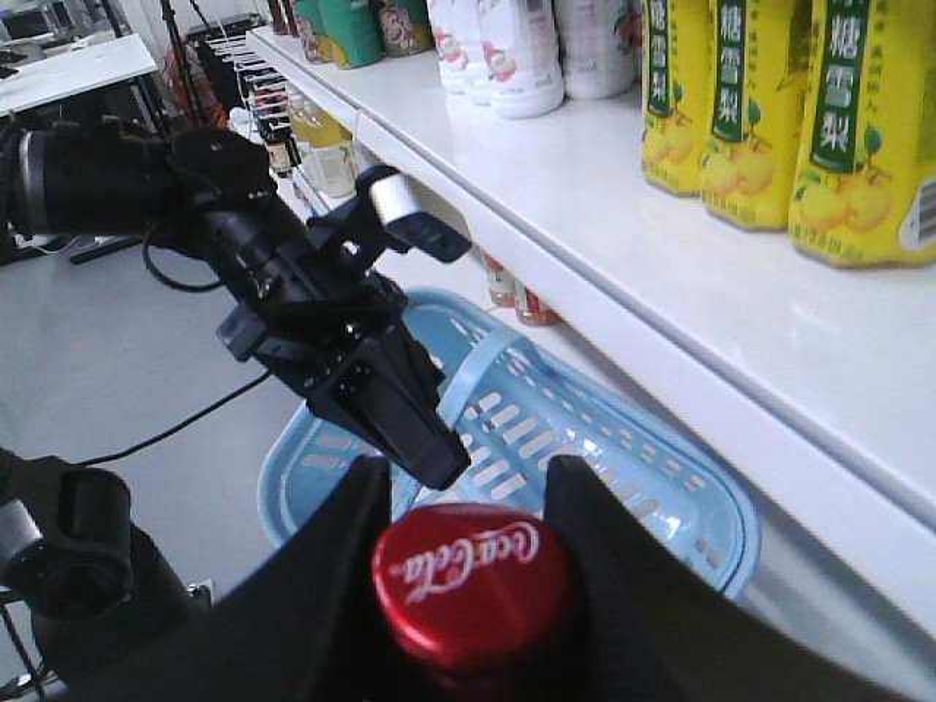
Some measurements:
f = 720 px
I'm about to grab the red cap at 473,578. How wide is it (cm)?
2.5 cm
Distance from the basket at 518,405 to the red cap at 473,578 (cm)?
47.3 cm
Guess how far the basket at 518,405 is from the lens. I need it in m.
0.565 m
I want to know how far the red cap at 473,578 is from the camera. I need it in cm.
9.4 cm
